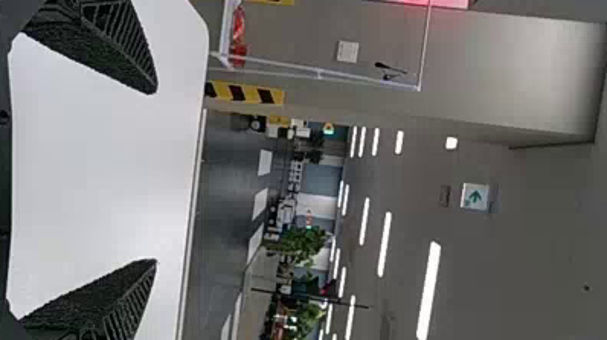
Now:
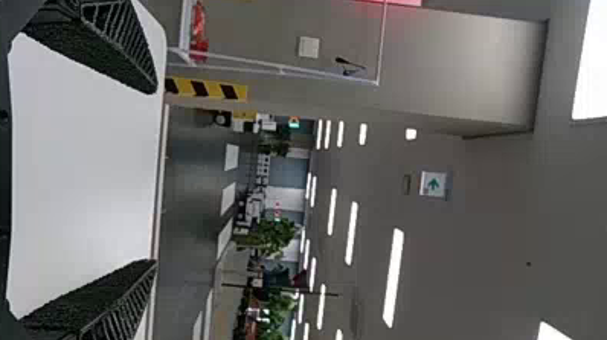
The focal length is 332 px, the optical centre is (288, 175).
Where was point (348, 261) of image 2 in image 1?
[380, 273]
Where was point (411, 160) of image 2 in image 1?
[450, 171]
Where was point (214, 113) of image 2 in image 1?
[249, 118]
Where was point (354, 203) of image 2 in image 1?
[388, 213]
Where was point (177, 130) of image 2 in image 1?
[214, 134]
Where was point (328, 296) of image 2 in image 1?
[358, 308]
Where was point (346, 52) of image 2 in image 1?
[387, 57]
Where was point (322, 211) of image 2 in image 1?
[354, 220]
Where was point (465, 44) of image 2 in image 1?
[517, 48]
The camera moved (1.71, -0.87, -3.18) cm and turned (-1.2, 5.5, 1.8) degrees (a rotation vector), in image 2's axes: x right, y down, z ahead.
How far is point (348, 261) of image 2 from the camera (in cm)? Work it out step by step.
In image 1: (380, 273)
Lens distortion: small
Corrected for the turn = (380, 273) rotated by (1.2, -5.5, -1.8) degrees = (349, 261)
Disparity in x = 349 - 348 = 1 px, too small to triangulate
Depth by eye ≈ 667.5 cm
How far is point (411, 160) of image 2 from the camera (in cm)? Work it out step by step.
In image 1: (450, 171)
Lens distortion: small
Corrected for the turn = (450, 171) rotated by (1.2, -5.5, -1.8) degrees = (412, 160)
Disparity in x = 412 - 411 = 1 px, too small to triangulate
Depth by eye ≈ 415.8 cm
